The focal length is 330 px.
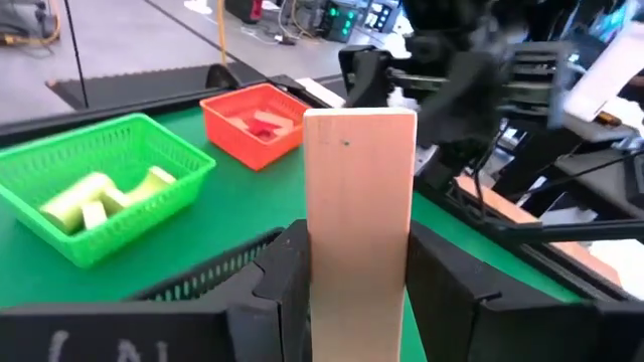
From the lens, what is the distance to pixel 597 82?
2.234 feet

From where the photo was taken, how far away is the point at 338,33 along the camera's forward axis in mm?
4404

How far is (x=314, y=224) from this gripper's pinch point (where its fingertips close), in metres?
0.022

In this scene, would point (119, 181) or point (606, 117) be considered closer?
point (119, 181)

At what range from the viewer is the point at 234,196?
392 mm

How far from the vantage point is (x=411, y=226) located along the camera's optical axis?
0.326ft

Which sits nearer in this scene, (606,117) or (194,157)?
(194,157)

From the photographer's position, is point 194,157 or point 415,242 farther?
point 194,157

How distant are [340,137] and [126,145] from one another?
34.6 centimetres

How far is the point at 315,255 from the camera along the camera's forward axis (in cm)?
9.6

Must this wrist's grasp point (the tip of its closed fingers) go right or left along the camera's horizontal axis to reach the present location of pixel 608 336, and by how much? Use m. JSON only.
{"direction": "right", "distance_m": 0.021}

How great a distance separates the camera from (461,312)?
6.6cm

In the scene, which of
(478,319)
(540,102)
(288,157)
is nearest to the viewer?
(478,319)

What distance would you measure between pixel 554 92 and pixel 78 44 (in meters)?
2.916

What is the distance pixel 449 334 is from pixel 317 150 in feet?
0.176

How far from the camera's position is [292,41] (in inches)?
150.23

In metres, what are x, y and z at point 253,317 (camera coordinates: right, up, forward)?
(-0.011, -0.020, 0.049)

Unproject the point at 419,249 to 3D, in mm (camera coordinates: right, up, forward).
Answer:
(25, -18, 87)

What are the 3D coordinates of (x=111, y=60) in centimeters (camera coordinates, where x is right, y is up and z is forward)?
(-147.8, 85.1, 223.2)

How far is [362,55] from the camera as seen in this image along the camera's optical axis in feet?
0.885

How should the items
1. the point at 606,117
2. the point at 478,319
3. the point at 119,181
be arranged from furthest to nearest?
the point at 606,117 → the point at 119,181 → the point at 478,319

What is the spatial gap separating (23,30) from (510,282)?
305.1 centimetres

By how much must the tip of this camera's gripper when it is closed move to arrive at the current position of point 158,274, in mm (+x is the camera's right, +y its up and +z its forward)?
(-157, -61, 176)

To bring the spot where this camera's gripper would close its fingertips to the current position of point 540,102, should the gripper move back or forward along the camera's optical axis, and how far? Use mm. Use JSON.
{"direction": "forward", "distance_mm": 97}

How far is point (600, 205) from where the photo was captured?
65.8 cm

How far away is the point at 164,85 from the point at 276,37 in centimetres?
189.2

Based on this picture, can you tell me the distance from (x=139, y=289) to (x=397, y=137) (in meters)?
0.273
